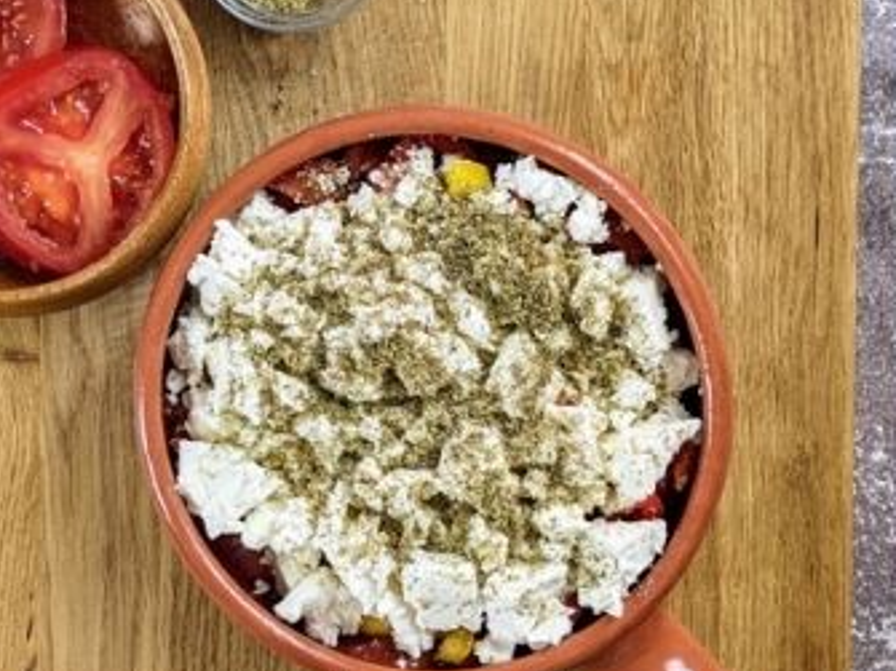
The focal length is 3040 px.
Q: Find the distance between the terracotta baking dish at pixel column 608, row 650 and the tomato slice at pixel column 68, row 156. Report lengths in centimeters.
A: 22.4 centimeters
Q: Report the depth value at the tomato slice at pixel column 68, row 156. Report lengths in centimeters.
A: 93.5 centimeters
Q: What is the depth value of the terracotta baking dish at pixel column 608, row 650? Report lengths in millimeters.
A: 911 millimeters
